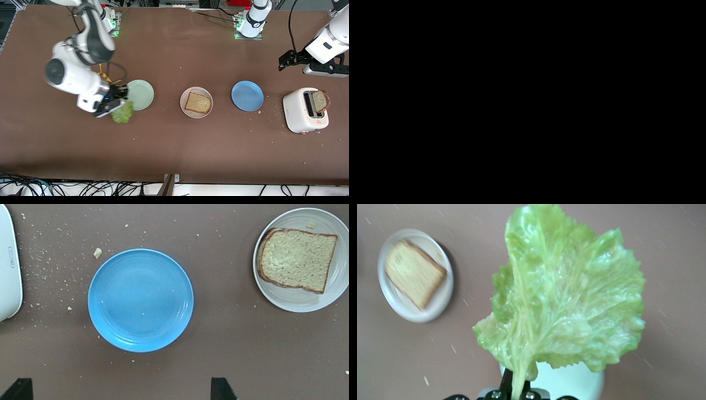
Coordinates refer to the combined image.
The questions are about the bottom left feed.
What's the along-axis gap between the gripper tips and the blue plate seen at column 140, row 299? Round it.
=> 0.42 m
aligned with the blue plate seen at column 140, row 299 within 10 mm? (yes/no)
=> no
